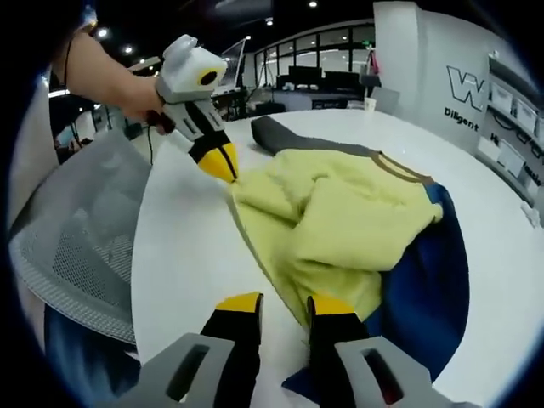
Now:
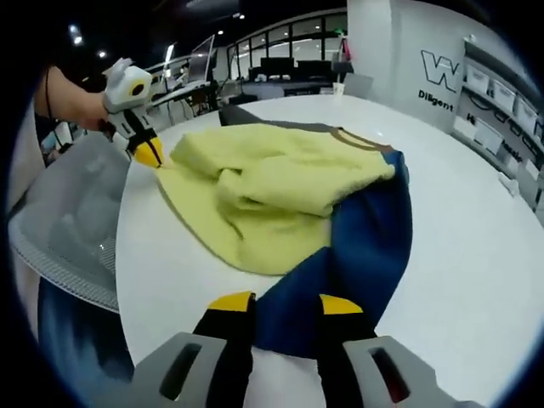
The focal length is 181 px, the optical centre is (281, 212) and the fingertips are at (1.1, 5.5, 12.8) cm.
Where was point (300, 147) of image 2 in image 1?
[343, 177]
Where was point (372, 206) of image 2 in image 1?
[422, 255]
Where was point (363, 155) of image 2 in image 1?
[406, 188]
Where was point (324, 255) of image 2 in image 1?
[378, 318]
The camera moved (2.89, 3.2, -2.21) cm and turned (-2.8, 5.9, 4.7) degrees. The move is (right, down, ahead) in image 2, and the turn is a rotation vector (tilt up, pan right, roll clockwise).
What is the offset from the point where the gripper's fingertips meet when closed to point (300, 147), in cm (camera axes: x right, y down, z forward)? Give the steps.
Same point in image 1: (343, 177)
Lens distortion: too large to triangulate
Depth by eye ≈ 27.6 cm
Right of the camera ≈ 3.0 cm
Down from the camera ≈ -10.5 cm
Offset = (right, down, depth) − fingertips = (3.0, -10.5, 27.6) − (1.1, 5.5, 12.8) = (1.9, -16.0, 14.8) cm
Between the fingers? no
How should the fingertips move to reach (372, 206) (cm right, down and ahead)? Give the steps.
Same point in image 1: (422, 255)
Lens distortion: too large to triangulate
Depth by eye ≈ 15.4 cm
Right of the camera ≈ 8.5 cm
Down from the camera ≈ -0.6 cm
Offset = (right, down, depth) − fingertips = (8.5, -0.6, 15.4) − (1.1, 5.5, 12.8) = (7.4, -6.1, 2.6) cm
Between the fingers? no
